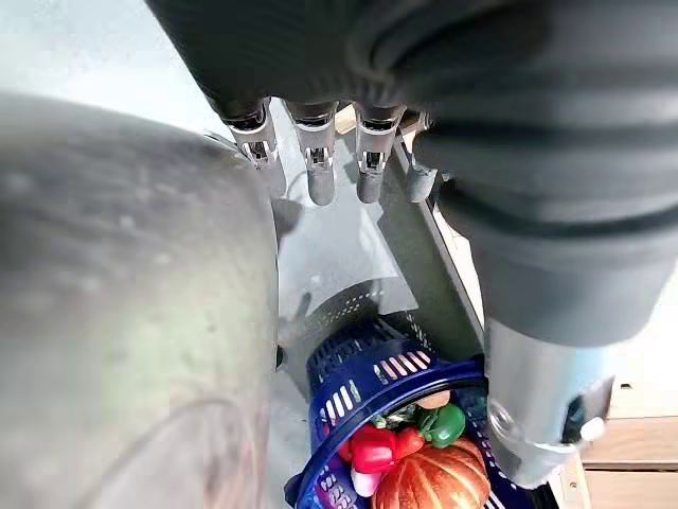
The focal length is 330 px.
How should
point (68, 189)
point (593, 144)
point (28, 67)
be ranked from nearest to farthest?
point (593, 144) < point (68, 189) < point (28, 67)

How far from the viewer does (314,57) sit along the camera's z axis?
7.4 cm

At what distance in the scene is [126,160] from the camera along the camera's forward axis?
8.1cm

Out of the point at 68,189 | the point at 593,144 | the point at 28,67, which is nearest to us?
the point at 593,144

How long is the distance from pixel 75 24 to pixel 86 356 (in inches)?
29.08

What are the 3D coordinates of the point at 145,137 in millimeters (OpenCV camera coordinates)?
(-55, -38, 91)

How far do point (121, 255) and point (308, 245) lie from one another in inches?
21.59

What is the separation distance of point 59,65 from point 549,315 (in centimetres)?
77.8

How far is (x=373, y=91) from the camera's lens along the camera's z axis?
0.257 feet

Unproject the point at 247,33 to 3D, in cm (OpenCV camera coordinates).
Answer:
(-2.2, -5.4, 7.4)

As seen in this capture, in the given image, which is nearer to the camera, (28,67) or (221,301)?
(221,301)

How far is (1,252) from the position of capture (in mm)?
69

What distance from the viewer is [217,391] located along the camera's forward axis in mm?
93

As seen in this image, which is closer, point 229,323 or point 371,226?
point 229,323

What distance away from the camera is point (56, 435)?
0.197 ft

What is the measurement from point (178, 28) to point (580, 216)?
9.3cm

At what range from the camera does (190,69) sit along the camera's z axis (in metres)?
0.096

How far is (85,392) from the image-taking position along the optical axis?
0.065 metres

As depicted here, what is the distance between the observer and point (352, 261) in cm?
66.1

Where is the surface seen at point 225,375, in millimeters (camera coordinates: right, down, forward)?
(-30, 25, 82)

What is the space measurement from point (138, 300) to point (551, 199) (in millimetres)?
92

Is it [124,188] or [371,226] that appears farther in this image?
[371,226]
